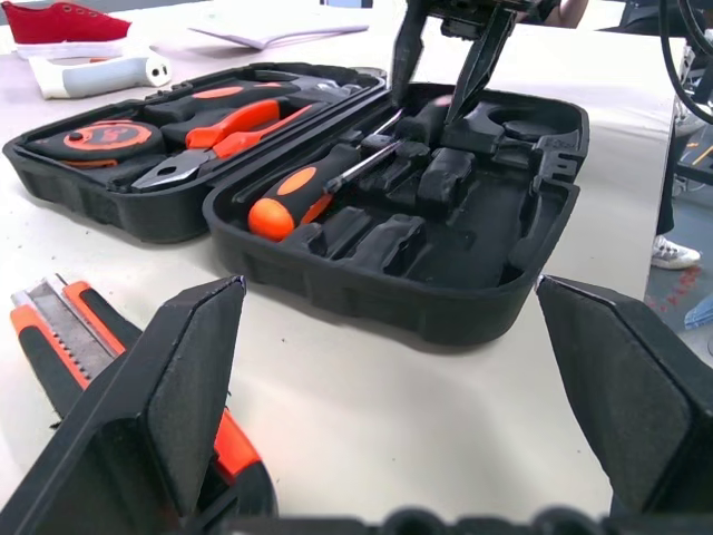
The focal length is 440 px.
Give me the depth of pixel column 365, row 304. About 0.154 m.
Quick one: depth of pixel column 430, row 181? Close to 0.215 m.
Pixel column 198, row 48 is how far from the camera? Roughly 0.576 m.
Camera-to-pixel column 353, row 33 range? Depth: 0.663 m.
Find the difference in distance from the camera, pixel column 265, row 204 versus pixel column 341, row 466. Pixel column 265, row 204 is farther by 0.070 m.
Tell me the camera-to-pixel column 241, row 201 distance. That's 0.200 m.
